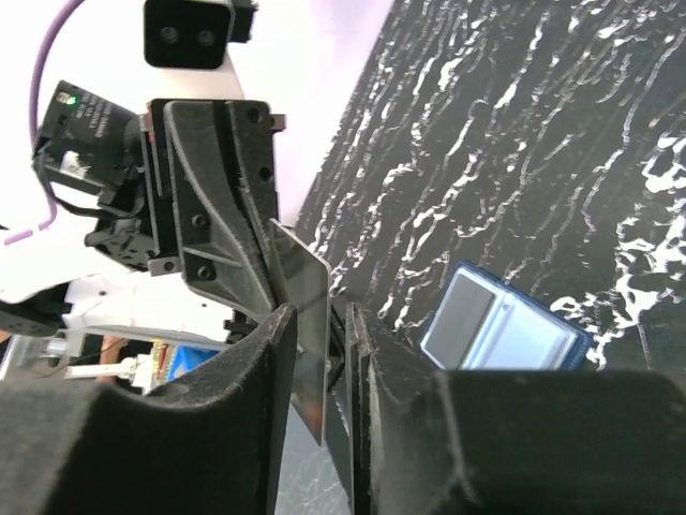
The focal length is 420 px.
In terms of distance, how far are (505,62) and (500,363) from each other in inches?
12.37

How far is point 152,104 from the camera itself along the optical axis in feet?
0.681

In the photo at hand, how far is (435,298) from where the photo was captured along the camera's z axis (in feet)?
1.473

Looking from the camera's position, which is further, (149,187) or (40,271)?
(40,271)

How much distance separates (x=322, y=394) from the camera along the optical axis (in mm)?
164

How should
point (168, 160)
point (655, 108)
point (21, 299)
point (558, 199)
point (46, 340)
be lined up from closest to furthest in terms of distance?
point (168, 160) → point (655, 108) → point (558, 199) → point (21, 299) → point (46, 340)

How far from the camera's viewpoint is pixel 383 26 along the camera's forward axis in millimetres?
720

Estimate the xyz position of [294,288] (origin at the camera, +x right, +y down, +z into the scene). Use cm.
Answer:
(-2.0, 1.1, 16.9)

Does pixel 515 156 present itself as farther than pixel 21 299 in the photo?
No

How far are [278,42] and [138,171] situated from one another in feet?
1.745

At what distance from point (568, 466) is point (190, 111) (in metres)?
0.219

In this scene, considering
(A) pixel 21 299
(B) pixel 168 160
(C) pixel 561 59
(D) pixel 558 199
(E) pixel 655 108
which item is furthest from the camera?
(A) pixel 21 299

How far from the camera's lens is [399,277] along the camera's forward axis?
0.514 m

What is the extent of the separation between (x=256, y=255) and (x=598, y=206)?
27.0cm

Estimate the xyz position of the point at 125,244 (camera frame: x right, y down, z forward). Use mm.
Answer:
(-173, -14, 334)

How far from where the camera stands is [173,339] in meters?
0.558

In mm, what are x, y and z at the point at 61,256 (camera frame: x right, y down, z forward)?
(-259, -4, 384)

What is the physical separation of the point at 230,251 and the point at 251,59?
617 mm

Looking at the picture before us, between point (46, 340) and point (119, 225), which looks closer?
point (119, 225)

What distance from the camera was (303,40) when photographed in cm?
72.3

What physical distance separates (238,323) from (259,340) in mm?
465

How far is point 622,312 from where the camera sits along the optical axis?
28.8cm

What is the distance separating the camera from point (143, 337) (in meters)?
0.544
